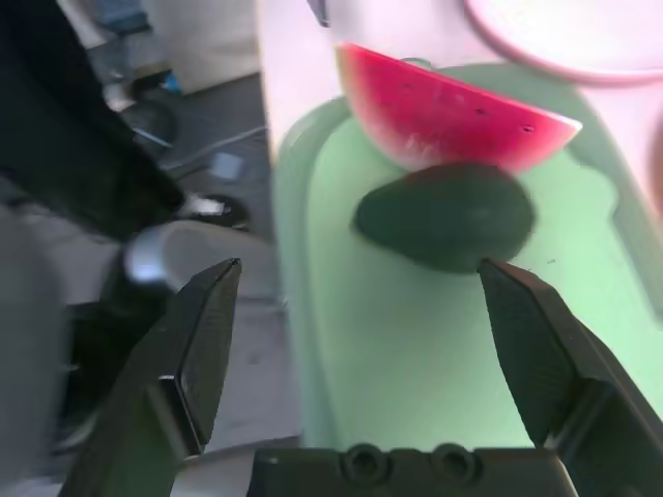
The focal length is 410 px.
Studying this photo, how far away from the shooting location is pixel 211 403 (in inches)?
3.77

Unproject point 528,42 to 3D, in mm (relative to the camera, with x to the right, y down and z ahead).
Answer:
(129, -130, 256)

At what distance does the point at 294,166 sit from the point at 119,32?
1.31 m

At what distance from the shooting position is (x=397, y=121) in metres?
0.22

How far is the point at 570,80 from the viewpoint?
0.800 ft

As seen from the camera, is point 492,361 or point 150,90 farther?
point 150,90

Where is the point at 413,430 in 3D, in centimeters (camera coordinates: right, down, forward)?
(4.3, 8.8, 19.7)

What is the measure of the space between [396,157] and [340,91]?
73 millimetres

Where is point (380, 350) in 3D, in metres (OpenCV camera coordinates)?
(0.029, 0.053, 0.212)

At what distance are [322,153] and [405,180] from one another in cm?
5.9

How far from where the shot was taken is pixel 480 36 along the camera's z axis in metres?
0.27

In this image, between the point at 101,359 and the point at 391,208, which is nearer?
the point at 391,208

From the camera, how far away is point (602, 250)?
0.677ft

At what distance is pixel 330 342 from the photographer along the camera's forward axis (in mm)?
218

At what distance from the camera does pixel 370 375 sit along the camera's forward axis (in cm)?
20.9

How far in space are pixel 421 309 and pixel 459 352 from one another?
29 mm

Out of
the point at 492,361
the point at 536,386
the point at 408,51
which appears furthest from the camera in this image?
the point at 408,51

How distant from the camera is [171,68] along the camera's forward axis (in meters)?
1.28

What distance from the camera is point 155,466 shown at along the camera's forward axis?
7.7 centimetres

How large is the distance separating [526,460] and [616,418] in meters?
0.02

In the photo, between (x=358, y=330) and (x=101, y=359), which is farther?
(x=101, y=359)

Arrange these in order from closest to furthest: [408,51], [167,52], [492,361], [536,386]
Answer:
[536,386]
[492,361]
[408,51]
[167,52]
